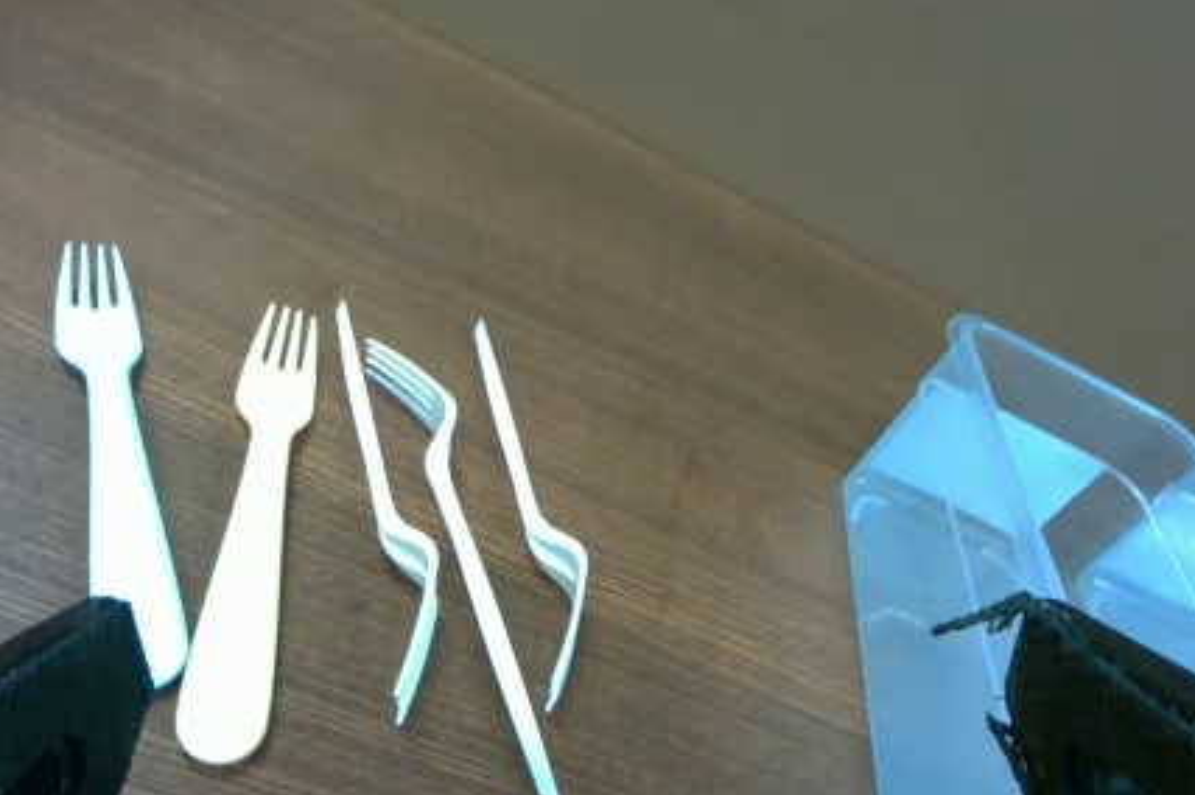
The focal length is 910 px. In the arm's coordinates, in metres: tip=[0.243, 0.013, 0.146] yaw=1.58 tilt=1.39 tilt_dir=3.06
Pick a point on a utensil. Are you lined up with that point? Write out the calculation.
Utensil: at (228, 687)
Spot straight below the gripper: below the image
Error right in the image ~ -0.024 m
Error up in the image ~ 0.072 m
Image right, in the arm's axes = (cos(yaw), sin(yaw)) = (cos(1.58), sin(1.58)) = (-0.009, 1.000)
Image up, in the arm's axes = (-sin(yaw), cos(yaw)) = (-1.000, -0.009)
Move = error right * image right + error up * image up = -0.024 * (-0.009, 1.000) + 0.072 * (-1.000, -0.009) = (-0.072, -0.025) m
Target = tip + move = (0.243, 0.013) + (-0.072, -0.025) = (0.171, -0.012) m
Length of the move = sqrt((-0.072)**2 + (-0.025)**2) = 0.076 m
Lined up (within 0.02 m)? 0.076 >= 0.02, so no
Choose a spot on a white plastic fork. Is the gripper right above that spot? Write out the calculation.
White plastic fork: at (407, 544)
Spot straight below the gripper: below the image
Error right in the image ~ 0.013 m
Error up in the image ~ 0.130 m
Image right, in the arm's axes = (cos(yaw), sin(yaw)) = (cos(1.58), sin(1.58)) = (-0.009, 1.000)
Image up, in the arm's axes = (-sin(yaw), cos(yaw)) = (-1.000, -0.009)
Move = error right * image right + error up * image up = 0.013 * (-0.009, 1.000) + 0.130 * (-1.000, -0.009) = (-0.130, 0.012) m
Target = tip + move = (0.243, 0.013) + (-0.130, 0.012) = (0.113, 0.025) m
Length of the move = sqrt((-0.130)**2 + 0.012**2) = 0.131 m
Lined up (within 0.02 m)? 0.131 >= 0.02, so no
